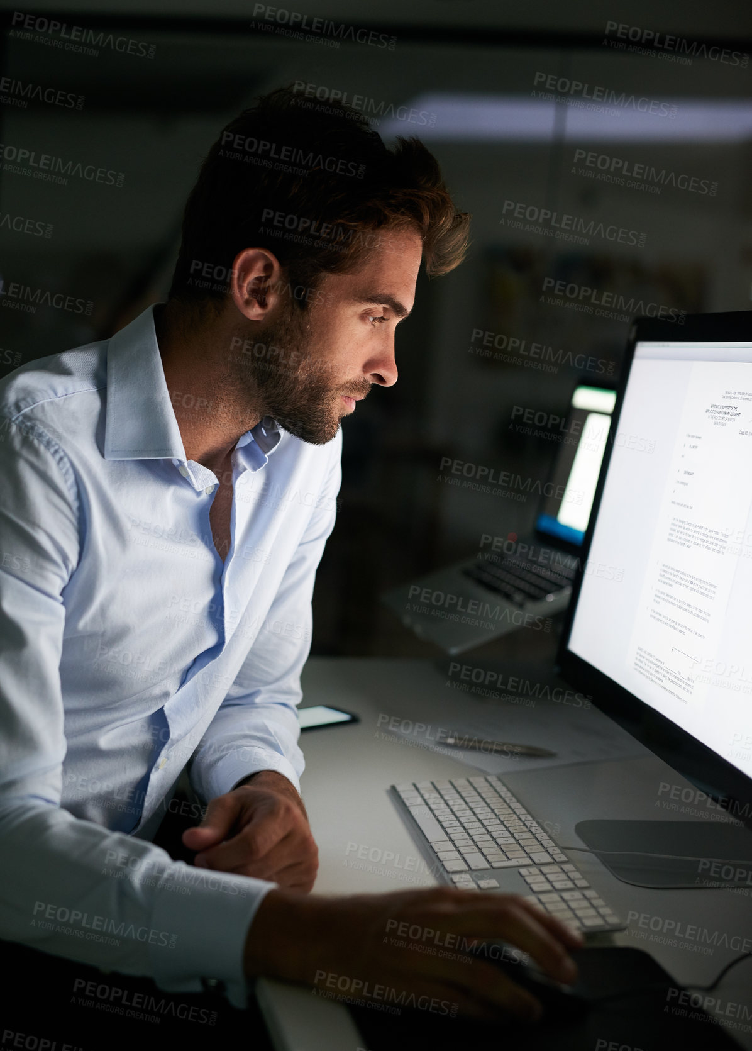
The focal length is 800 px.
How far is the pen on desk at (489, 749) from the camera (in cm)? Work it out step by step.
Edge pixels: (438, 739), (556, 757)
Real span across the line of sight: about 16.0 cm
Span in the image = sqrt((556 - 438)^2 + (757 - 739)^2) = 119 px
Distance from the camera = focal length * real span / span in the image = 800 * 16.0 / 119 = 107.6 cm
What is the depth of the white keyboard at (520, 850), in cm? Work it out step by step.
Edge pixels: (392, 786), (623, 929)
Real span across the line of sight: about 27.5 cm
Span in the image = sqrt((623 - 392)^2 + (929 - 786)^2) = 272 px
Distance from the camera = focal length * real span / span in the image = 800 * 27.5 / 272 = 80.9 cm
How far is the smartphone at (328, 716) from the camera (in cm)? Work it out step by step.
Edge pixels: (299, 725), (357, 715)
Real span across the line of sight: about 8.5 cm
Span in the image = sqrt((357 - 299)^2 + (725 - 715)^2) = 59 px
Distance from the camera = focal length * real span / span in the image = 800 * 8.5 / 59 = 115.3 cm
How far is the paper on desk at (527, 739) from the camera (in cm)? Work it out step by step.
Edge pixels: (380, 716), (642, 752)
Real span across the line of sight: about 37.4 cm
Span in the image = sqrt((642 - 380)^2 + (752 - 716)^2) = 264 px
Distance from the camera = focal length * real span / span in the image = 800 * 37.4 / 264 = 113.3 cm
